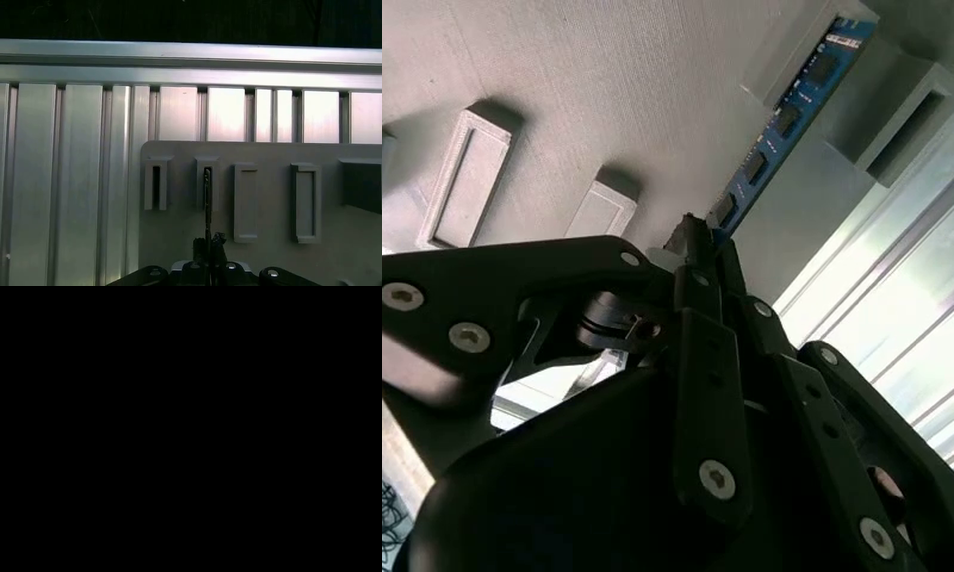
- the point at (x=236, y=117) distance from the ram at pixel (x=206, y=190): 6.9 centimetres
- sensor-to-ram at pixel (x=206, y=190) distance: 16.0 centimetres
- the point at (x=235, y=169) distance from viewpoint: 17.8 centimetres
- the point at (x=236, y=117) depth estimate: 19.4 centimetres
